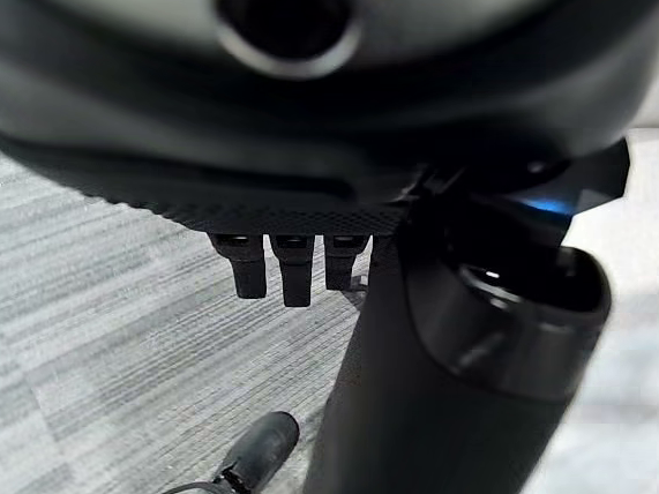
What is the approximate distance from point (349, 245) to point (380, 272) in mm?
38

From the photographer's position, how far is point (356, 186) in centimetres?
6.5

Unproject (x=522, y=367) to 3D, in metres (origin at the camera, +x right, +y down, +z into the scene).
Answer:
(0.035, 0.022, 0.062)

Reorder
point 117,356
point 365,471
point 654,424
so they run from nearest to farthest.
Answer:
point 365,471
point 654,424
point 117,356

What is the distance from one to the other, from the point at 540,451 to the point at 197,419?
570 mm

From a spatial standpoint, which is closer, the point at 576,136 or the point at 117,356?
the point at 576,136

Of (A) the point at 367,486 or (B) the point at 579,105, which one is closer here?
(B) the point at 579,105

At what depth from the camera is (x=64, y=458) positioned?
485 mm

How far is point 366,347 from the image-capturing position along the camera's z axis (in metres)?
0.082

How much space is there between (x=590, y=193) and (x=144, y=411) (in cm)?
62.6

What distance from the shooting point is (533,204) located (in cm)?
6.6

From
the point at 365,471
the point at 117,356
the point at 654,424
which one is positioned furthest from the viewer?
the point at 117,356

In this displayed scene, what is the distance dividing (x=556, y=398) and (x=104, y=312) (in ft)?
2.177

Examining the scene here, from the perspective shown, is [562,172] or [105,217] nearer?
[562,172]

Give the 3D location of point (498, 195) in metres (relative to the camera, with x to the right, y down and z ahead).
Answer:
(0.032, -0.010, 0.067)

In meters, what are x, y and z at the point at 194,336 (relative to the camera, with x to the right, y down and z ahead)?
(-0.225, 0.150, 0.585)

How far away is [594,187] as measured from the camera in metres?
0.064

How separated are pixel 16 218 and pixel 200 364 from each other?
410 millimetres

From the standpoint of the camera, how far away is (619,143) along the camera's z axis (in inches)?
2.47

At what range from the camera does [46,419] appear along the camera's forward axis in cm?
50.1

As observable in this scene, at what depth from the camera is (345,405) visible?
0.285 ft

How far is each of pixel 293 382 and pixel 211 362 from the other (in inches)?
5.47

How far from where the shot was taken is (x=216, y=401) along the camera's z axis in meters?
0.547
